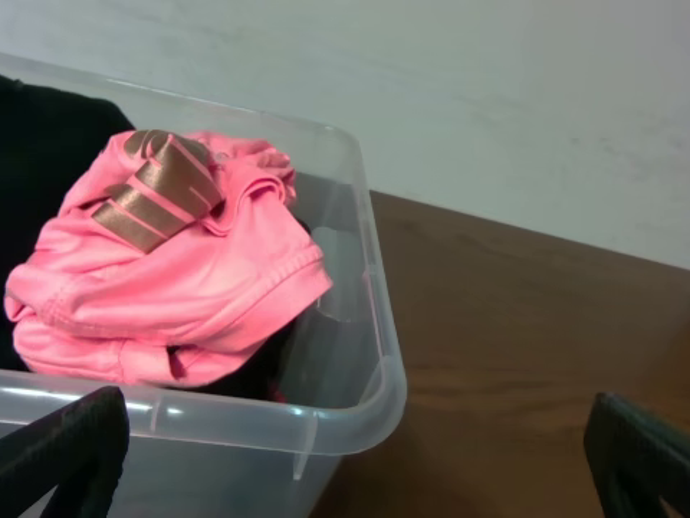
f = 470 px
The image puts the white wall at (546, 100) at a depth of 0.535 m.
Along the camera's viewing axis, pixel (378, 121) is 0.556 m out.
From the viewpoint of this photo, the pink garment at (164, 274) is 0.174 m away.
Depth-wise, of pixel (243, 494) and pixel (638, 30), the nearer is pixel (243, 494).
